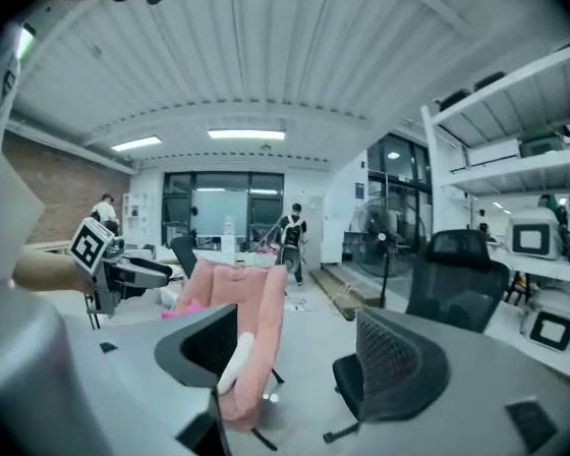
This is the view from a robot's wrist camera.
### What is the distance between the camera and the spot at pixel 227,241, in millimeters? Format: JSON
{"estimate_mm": 3483}

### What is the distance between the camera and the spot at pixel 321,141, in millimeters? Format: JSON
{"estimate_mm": 2916}

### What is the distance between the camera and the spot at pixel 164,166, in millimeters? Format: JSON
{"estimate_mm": 3641}

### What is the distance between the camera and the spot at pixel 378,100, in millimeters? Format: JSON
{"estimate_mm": 1540}

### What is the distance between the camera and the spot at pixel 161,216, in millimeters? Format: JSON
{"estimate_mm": 3873}

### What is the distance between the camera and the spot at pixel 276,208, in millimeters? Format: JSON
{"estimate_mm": 4136}

